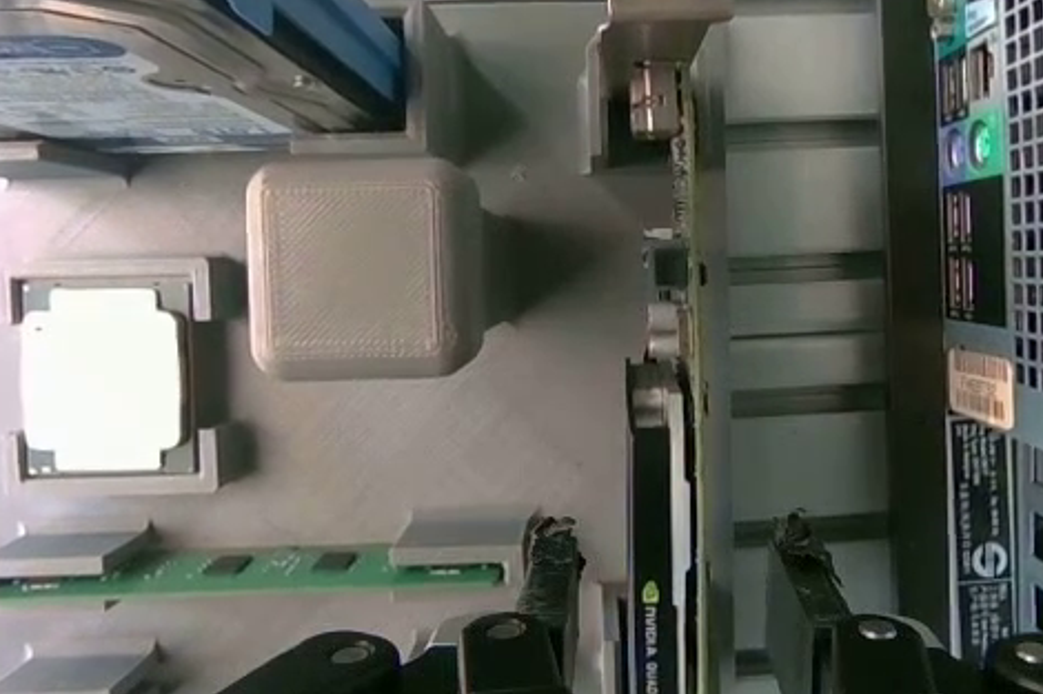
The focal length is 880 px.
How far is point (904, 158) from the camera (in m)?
0.243
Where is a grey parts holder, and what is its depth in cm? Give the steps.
Location: (362, 242)
Edges: (250, 271), (483, 265)
Size in the image = √((483 − 250)² + (271 − 265)²) = 233 px
Actual size ≈ 3.0 cm
Distance = focal length × actual size ÷ size in the image = 880 × 3.0 ÷ 233 = 11.3 cm
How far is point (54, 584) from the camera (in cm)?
22.8
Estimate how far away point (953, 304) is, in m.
0.239
